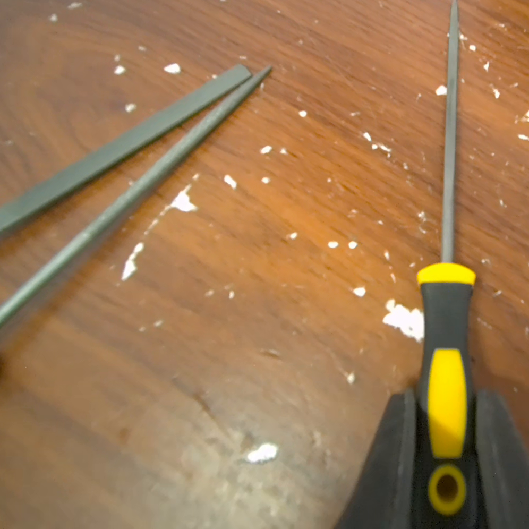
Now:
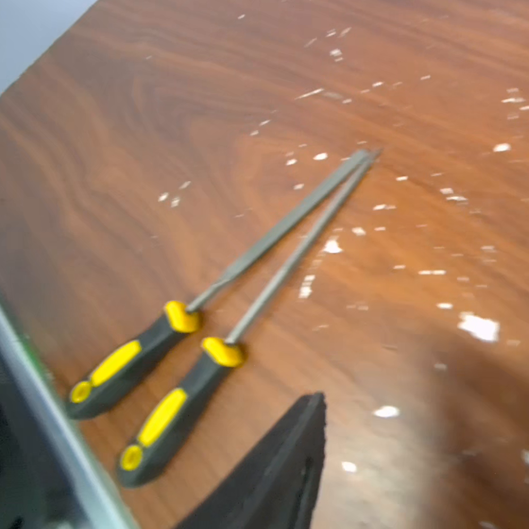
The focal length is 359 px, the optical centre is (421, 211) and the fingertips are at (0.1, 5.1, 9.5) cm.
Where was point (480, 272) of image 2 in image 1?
[411, 247]
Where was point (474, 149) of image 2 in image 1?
[404, 88]
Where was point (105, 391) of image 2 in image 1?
out of view
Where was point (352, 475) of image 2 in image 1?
out of view
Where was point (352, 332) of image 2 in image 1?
[209, 332]
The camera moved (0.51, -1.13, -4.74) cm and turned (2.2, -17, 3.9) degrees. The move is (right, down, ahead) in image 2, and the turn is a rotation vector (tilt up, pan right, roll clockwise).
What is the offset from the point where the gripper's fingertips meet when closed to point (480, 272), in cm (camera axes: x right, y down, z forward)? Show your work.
In image 1: (411, 247)
Lens distortion: small
With the camera's turn undone = (411, 247) rotated by (-2.2, 17, -3.9) degrees = (523, 260)
Disparity in x = 523 - 480 = 43 px
Pixels from centre = 523 - 421 = 102 px
Depth = (focal length × move right - pixels from centre × move ahead) / disparity = (359 × 0.51 - 102 × (-4.74)) / 43 = (183.09 - (-483.48)) / 43 = 666.57 / 43 = 15.5 cm
Right of the camera = (x - centre x) × depth / focal length = (480 - 421) × 15.5 / 359 = 2.5 cm
Down from the camera = (y - centre y) × depth / focal length = (272 - 211) × 15.5 / 359 = 2.6 cm
From the fingertips = (right, down, depth) - fingertips = (2.5, 2.6, 15.5) - (0.1, 5.1, 9.5) = (2.4, -2.5, 6.0) cm
Between the fingers? no
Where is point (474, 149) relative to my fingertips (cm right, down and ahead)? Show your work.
In image 1: (404, 88)
Lens distortion: small
With the camera's turn undone = (404, 88) rotated by (-2.2, 17, -3.9) degrees = (504, 98)
Disparity in y = 98 - 149 = -51 px
Pixels from centre = 98 - 211 = -113 px
Depth = (focal length × move down - pixels from centre × move ahead) / disparity = (359 × (-1.13) - (-113) × (-4.74)) / (-51) = (-405.67 - 535.62) / (-51) = -941.29 / (-51) = 18.5 cm
Right of the camera ≈ 2.7 cm
Down from the camera ≈ -3.0 cm
From the fingertips = (right, down, depth) - fingertips = (2.7, -3.0, 18.5) - (0.1, 5.1, 9.5) = (2.6, -8.1, 9.0) cm
Between the fingers? no
